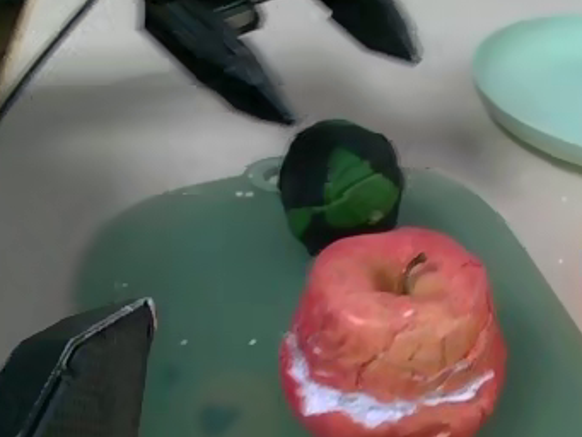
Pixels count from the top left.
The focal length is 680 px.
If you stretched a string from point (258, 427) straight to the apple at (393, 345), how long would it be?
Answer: About 7.4 centimetres.
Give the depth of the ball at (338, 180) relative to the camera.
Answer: About 27.9 centimetres.
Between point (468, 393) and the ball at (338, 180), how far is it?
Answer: About 10.8 centimetres.
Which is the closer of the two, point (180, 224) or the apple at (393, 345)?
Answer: The apple at (393, 345).
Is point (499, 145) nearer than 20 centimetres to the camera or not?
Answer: Nope.
